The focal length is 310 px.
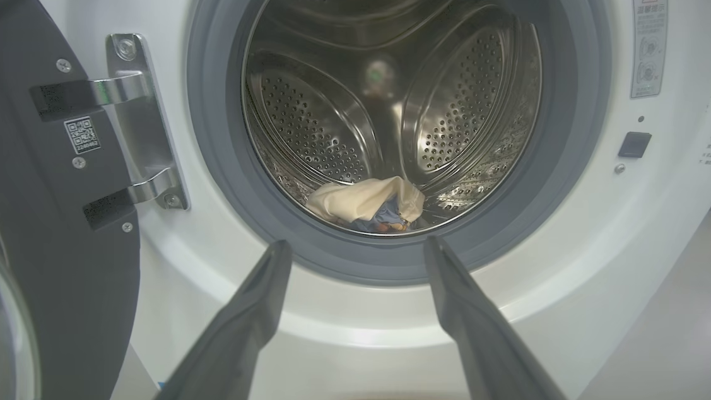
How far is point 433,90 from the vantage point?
1.929 feet

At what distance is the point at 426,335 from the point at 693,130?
1.036 feet

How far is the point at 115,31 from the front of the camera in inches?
8.63

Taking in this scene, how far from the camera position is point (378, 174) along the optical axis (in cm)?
67.1

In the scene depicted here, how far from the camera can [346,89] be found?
583 mm

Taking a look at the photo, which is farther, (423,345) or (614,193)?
(423,345)

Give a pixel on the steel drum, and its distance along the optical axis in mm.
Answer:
(392, 98), 582 mm

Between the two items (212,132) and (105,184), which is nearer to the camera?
(105,184)

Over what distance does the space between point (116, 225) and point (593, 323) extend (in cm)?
47.6

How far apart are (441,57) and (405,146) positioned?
174mm

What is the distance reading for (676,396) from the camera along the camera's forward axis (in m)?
0.49

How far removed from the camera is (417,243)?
373mm

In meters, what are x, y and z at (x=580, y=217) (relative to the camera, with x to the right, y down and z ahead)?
(0.221, 0.018, 0.289)

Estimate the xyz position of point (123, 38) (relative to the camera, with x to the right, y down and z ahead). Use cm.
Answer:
(-16.3, -11.4, 22.0)

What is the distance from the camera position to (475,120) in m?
0.62

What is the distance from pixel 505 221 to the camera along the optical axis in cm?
30.4

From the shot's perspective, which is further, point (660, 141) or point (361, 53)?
point (361, 53)

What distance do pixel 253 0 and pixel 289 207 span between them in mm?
207
